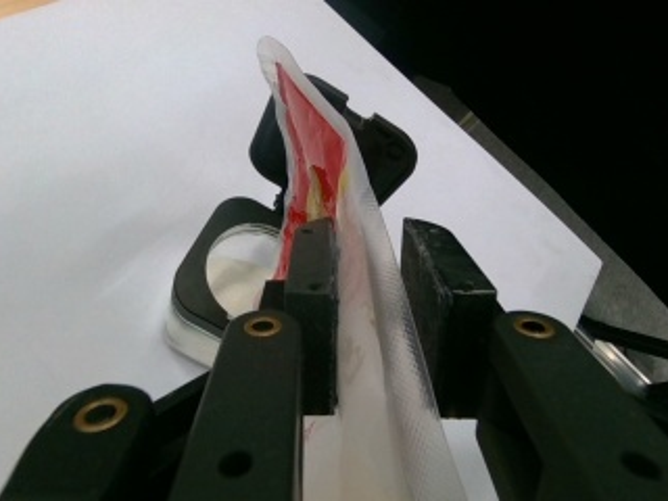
[request] I'd like to know which is nearer the camera: point x=253, y=111 or point x=159, y=454.
[reply] point x=159, y=454
[request] If you measured straight from point x=389, y=399 to point x=78, y=120 with a ruler, what would you get? No need to be exact.
[reply] 32 cm
[request] Taking depth into account, what's the distance between point x=80, y=57 and point x=629, y=451? No need to be exact.
[reply] 40 cm
[request] How do point x=629, y=451 and point x=80, y=57 compare, which is closer to the camera?
[reply] point x=629, y=451
[request] Which object lies further away from the lens, point x=604, y=266 or point x=78, y=120?
[reply] point x=604, y=266
[request] Quick one: depth of point x=389, y=399? No need to be exact.
[reply] 8 cm
[request] Work out how far point x=159, y=454 is from point x=604, y=266. No need to be exact.
[reply] 157 cm
